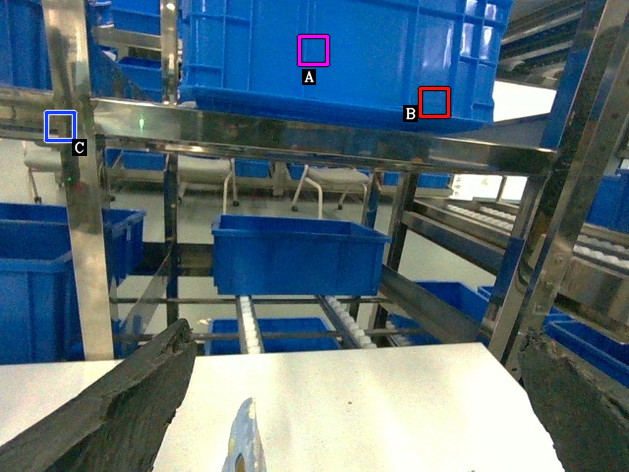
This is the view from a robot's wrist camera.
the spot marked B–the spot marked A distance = 0.17 m.
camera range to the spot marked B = 0.50 m.
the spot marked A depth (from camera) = 0.45 m.
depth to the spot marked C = 0.43 m.
